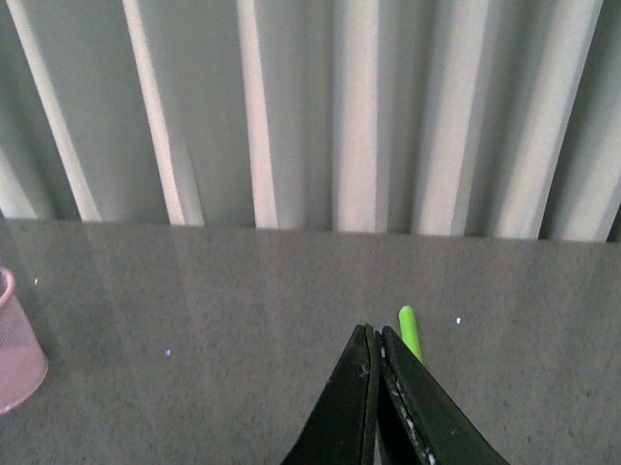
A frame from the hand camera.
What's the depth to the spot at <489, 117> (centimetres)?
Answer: 56.6 centimetres
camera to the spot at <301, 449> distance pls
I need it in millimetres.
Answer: 65 millimetres
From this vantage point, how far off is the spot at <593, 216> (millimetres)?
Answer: 592 millimetres
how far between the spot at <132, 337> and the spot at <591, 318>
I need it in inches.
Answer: 18.9 inches
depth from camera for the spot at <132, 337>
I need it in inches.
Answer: 18.7 inches
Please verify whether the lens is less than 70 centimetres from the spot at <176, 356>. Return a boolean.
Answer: true
